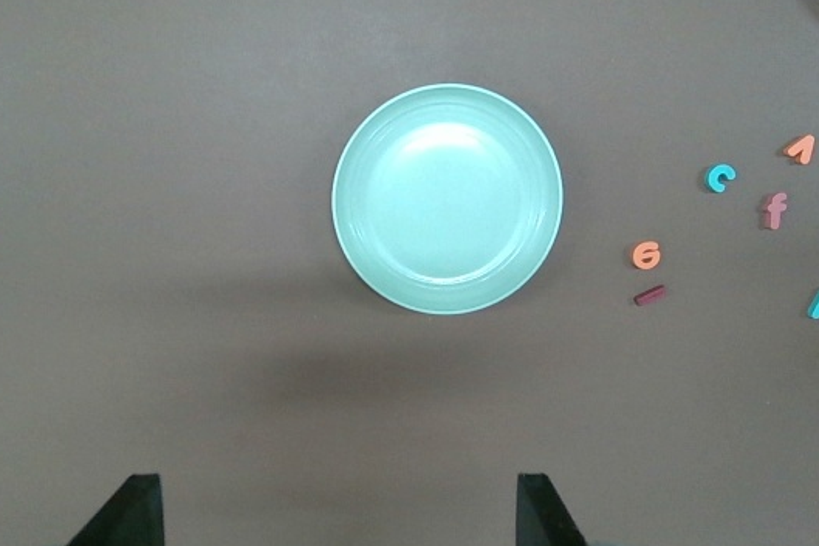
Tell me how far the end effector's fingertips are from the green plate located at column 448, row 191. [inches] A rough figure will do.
It's 16 inches.
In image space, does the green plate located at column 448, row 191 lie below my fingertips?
No.
